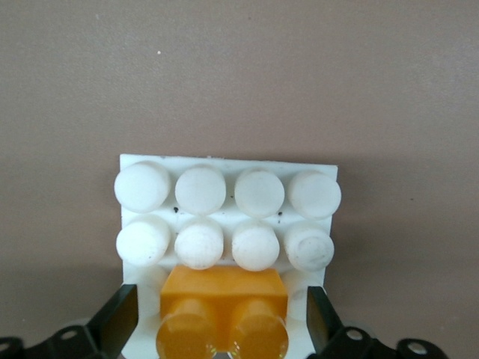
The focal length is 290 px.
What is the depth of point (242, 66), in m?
0.164
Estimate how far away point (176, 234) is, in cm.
16.8
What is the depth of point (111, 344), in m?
0.120
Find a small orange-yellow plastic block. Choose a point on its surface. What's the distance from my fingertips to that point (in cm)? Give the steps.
Where the fingertips would meet: pixel (223, 292), depth ≈ 16.4 cm
Small orange-yellow plastic block: pixel (217, 308), depth ≈ 14.1 cm
Ahead = object depth - fingertip depth = 14.1 - 16.4 = -2.3 cm
Right of the fingertips ≈ -0.2 cm
Down from the fingertips ≈ -0.1 cm
Distance = √(ahead² + right² + down²) = √((-2.3)² + (-0.2)² + (-0.1)²) = 2.3 cm
